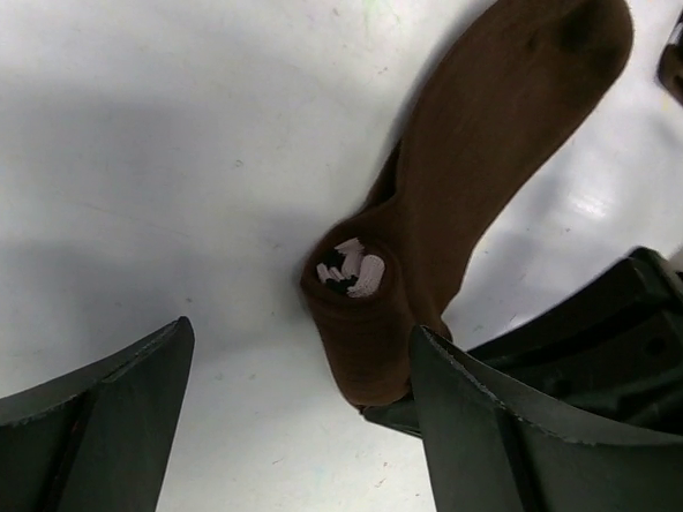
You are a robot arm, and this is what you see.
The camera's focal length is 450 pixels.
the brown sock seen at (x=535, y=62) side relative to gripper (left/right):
right
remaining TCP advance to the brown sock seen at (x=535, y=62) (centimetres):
11.2
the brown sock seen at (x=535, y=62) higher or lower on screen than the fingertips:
higher
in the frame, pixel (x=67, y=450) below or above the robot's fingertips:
below
